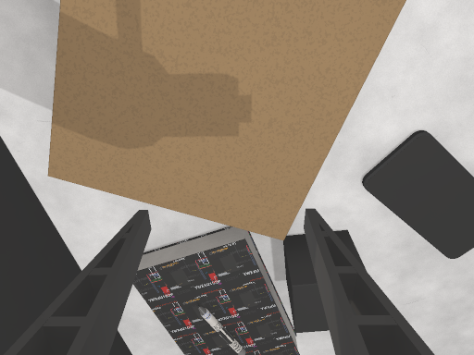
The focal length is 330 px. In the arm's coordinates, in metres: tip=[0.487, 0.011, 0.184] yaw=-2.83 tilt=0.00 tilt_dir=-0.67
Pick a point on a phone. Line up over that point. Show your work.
Phone: pixel (428, 192)
Spot straight below the gripper: (232, 124)
Error right in the picture: about 0.181 m
Error up in the picture: about -0.074 m
Picture right, in the arm's axes = (cos(yaw), sin(yaw)) = (cos(-2.83), sin(-2.83)) = (-0.952, -0.307)
Picture up, in the arm's axes = (-sin(yaw), cos(yaw)) = (0.307, -0.952)
Move = error right * picture right + error up * picture up = 0.181 * (-0.952, -0.307) + (-0.074) * (0.307, -0.952) = (-0.195, 0.015) m
Goal = tip + move = (0.487, 0.011) + (-0.195, 0.015) = (0.292, 0.026) m
Distance to move = sqrt((-0.195)^2 + 0.015^2) = 0.196 m
Lined up to begin with (within 0.02 m)? 0.196 >= 0.02, so no
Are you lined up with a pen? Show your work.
Pen: pixel (221, 330)
Spot straight below the gripper: (232, 124)
Error right in the picture: about -0.017 m
Error up in the picture: about -0.232 m
Picture right, in the arm's axes = (cos(yaw), sin(yaw)) = (cos(-2.83), sin(-2.83)) = (-0.952, -0.307)
Picture up, in the arm's axes = (-sin(yaw), cos(yaw)) = (0.307, -0.952)
Move = error right * picture right + error up * picture up = -0.017 * (-0.952, -0.307) + (-0.232) * (0.307, -0.952) = (-0.055, 0.226) m
Goal = tip + move = (0.487, 0.011) + (-0.055, 0.226) = (0.432, 0.237) m
Distance to move = sqrt((-0.055)^2 + 0.226^2) = 0.233 m
Lined up (within 0.02 m)? 0.233 >= 0.02, so no
